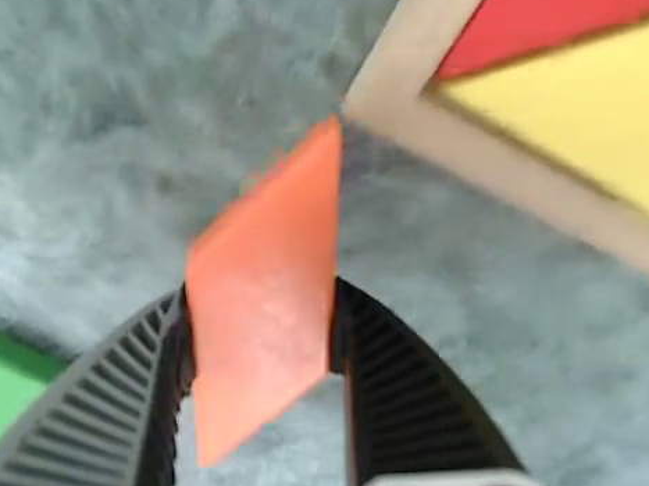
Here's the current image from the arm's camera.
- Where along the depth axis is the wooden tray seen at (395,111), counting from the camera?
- 11.1 centimetres
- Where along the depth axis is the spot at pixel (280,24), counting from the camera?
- 10.6 centimetres
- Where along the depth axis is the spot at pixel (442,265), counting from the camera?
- 14.1 centimetres
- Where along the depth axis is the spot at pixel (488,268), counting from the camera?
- 14.3 centimetres
